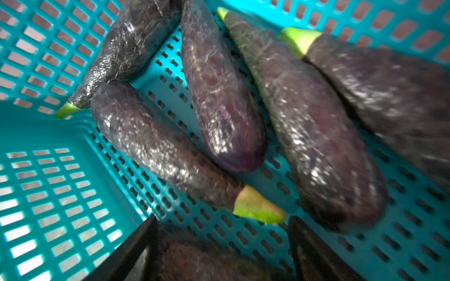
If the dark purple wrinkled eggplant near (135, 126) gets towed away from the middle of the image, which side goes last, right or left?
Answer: right
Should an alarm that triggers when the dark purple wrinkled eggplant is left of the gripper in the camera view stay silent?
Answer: no
